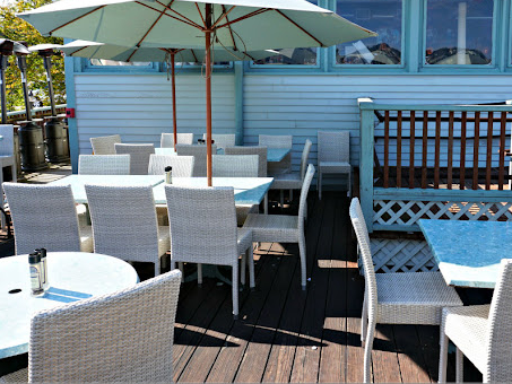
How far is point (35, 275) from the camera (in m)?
1.94
